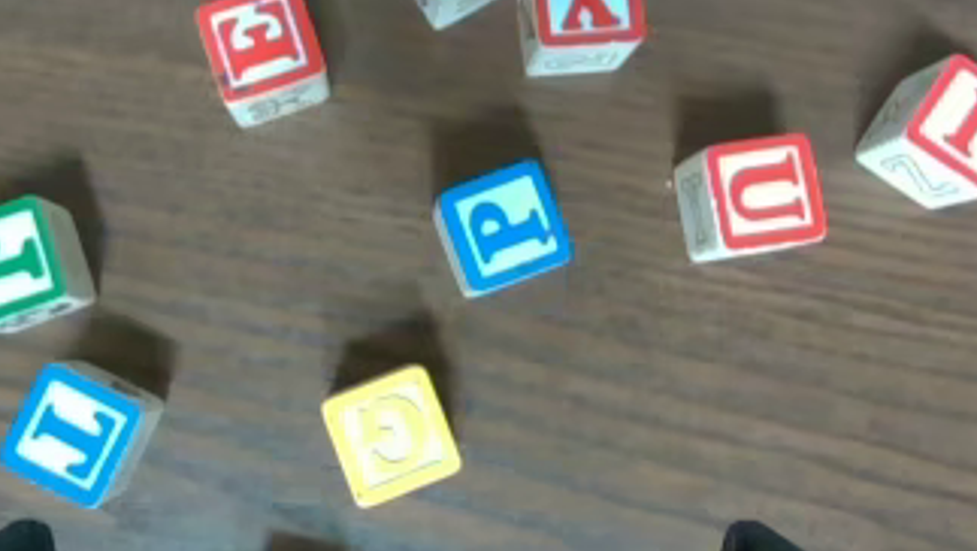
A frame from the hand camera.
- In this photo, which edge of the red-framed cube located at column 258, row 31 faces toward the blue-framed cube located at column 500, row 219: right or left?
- right
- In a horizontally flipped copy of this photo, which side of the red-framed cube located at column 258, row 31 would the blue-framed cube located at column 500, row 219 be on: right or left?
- left
